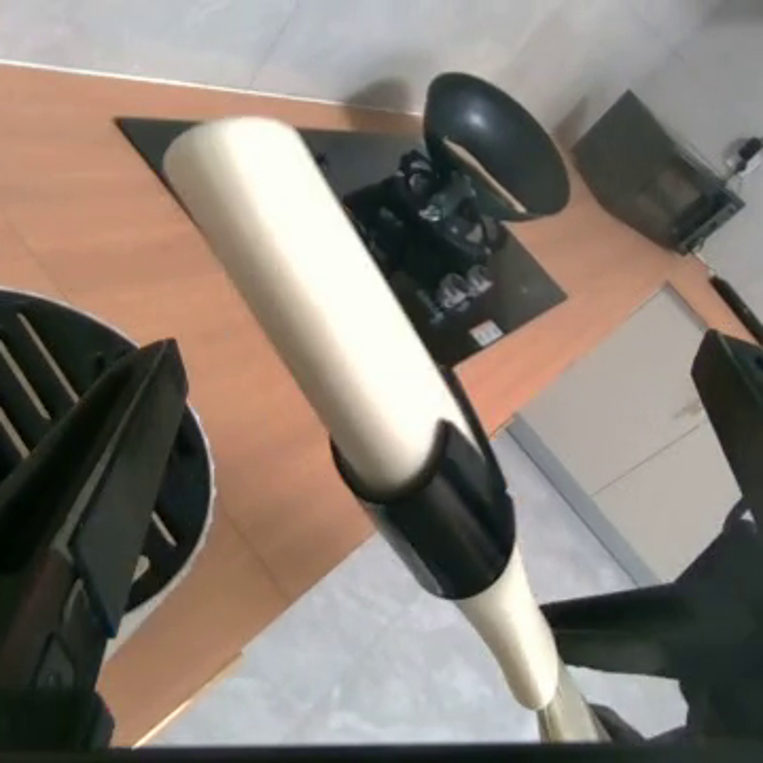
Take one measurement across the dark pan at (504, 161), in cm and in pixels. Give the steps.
True size ≈ 26.7 cm
Opposite edges: (430, 87), (556, 213)
Apparent size = sqrt((556 - 430)^2 + (213 - 87)^2) = 178 px
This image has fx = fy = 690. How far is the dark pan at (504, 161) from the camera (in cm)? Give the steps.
Depth = focal length * true size / apparent size = 690 * 26.7 / 178 = 103.5 cm
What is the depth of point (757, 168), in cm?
189.7
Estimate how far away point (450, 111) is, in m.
1.083
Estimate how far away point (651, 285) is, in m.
1.613
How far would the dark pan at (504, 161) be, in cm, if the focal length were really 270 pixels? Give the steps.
Depth = focal length * true size / apparent size = 270 * 26.7 / 178 = 40.5 cm
